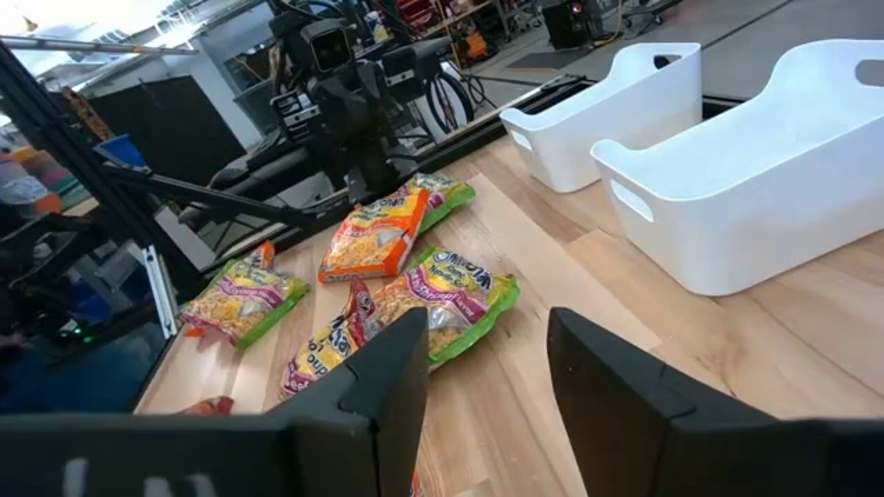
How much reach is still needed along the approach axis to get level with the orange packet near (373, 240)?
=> roughly 16 in
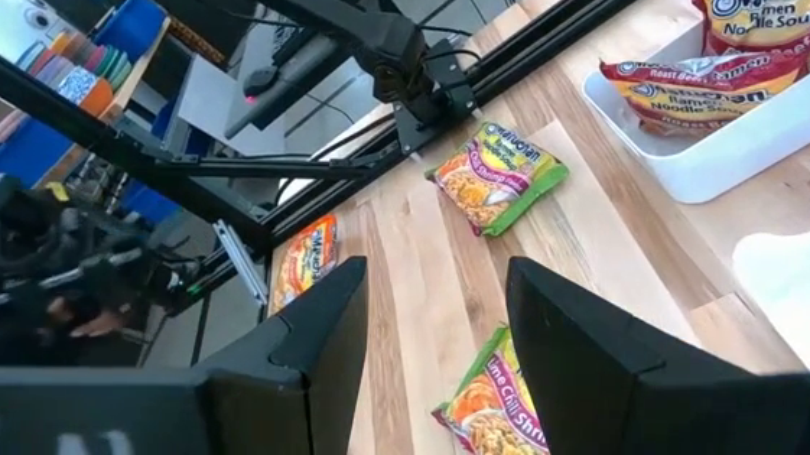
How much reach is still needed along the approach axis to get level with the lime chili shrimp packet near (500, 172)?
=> roughly 16 in
